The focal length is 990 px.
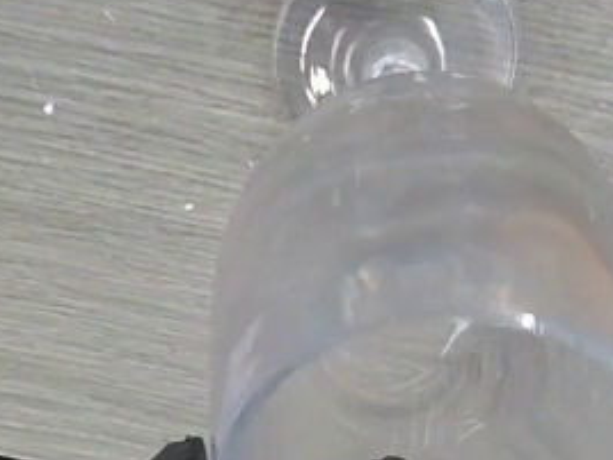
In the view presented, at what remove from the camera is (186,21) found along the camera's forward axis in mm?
284

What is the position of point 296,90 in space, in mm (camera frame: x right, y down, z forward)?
(-3, -39, 289)

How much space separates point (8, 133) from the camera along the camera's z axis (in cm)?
29.9

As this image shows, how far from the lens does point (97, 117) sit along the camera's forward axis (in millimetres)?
296

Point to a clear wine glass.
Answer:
[424, 284]

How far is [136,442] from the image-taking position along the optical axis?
33.7cm

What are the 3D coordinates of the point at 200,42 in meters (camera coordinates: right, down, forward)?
(-0.030, -0.052, 0.286)

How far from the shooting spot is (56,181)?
0.303 meters

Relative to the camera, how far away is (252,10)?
0.925ft

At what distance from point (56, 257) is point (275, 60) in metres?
0.094

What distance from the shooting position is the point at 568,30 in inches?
10.99

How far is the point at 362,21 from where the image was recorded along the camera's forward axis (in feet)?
0.922
